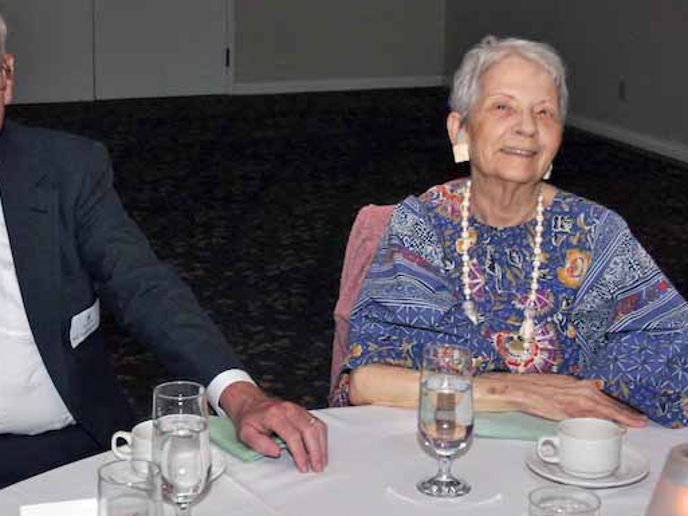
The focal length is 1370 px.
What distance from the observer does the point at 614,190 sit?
7624mm

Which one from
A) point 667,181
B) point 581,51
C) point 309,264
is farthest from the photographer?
point 581,51

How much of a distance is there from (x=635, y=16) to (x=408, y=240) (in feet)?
21.6

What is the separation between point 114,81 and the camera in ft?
34.4

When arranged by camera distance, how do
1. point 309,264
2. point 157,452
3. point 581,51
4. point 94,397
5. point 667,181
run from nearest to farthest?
point 157,452
point 94,397
point 309,264
point 667,181
point 581,51

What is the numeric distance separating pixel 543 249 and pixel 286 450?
758mm

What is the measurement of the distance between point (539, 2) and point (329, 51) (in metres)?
1.94

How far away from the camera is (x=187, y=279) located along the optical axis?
5.80 meters

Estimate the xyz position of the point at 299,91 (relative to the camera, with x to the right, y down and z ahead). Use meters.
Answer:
(-0.36, -1.34, 11.03)

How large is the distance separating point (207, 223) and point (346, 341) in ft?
13.6

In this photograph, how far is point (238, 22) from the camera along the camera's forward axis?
10.7m

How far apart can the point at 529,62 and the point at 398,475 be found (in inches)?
38.3

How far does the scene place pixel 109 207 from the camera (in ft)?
8.23

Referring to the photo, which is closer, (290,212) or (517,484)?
(517,484)

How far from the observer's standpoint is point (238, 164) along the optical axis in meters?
8.18

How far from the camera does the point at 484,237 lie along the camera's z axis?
2.62m

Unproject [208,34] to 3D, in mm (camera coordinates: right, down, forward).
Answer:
(-1065, -1763, 10701)

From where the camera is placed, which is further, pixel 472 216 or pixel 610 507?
pixel 472 216

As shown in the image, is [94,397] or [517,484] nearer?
[517,484]

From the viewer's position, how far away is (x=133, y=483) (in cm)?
149

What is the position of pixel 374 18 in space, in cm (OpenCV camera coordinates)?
(25, -196, 1115)

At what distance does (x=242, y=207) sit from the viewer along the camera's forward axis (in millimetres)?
7117

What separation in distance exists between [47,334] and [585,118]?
7474 millimetres
